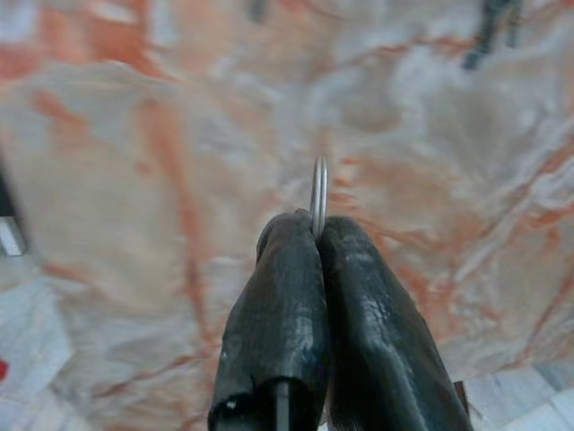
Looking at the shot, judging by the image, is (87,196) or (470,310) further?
(470,310)

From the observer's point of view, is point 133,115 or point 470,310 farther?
point 470,310

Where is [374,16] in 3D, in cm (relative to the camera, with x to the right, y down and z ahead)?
(7.2, -15.7, 28.9)

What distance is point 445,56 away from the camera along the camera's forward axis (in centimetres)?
32.2

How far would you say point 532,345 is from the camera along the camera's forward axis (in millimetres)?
680

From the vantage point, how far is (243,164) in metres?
0.334

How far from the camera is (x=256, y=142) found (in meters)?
0.325

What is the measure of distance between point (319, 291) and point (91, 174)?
300 mm

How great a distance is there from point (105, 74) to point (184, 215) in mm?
139

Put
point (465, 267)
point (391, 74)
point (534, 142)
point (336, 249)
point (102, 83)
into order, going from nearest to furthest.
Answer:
1. point (336, 249)
2. point (102, 83)
3. point (391, 74)
4. point (534, 142)
5. point (465, 267)

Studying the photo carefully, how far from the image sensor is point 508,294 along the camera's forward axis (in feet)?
1.835

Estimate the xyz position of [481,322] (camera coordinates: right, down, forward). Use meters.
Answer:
(0.322, 0.184, 0.586)

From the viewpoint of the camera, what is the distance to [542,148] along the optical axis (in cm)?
41.2

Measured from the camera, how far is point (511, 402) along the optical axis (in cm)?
91.5

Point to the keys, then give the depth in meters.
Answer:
(318, 192), 0.099 meters

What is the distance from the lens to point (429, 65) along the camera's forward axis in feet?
1.062

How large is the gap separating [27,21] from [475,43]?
0.354 metres

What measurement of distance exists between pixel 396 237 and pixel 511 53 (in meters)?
0.218
